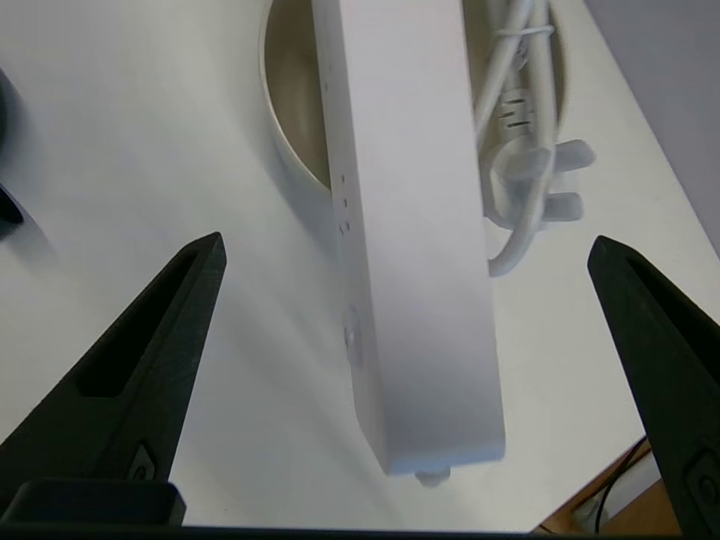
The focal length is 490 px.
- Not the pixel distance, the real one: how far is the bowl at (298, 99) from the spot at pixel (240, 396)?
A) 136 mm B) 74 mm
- A) 136 mm
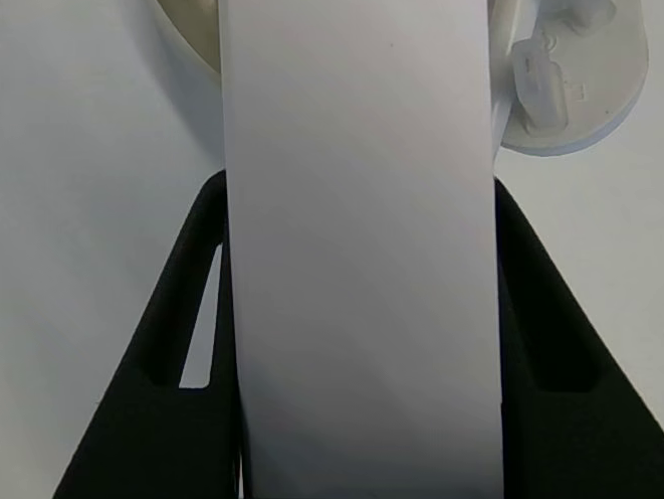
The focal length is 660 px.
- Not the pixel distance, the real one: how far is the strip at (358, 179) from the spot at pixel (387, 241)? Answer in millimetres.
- 8 mm
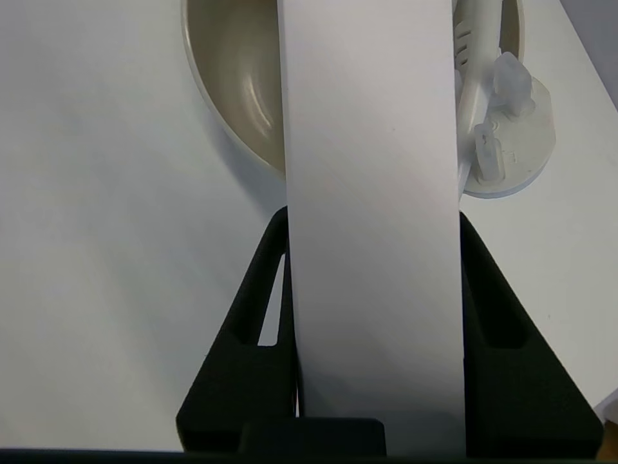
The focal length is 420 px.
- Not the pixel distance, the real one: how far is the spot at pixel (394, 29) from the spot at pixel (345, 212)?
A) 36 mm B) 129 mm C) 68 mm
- A) 36 mm
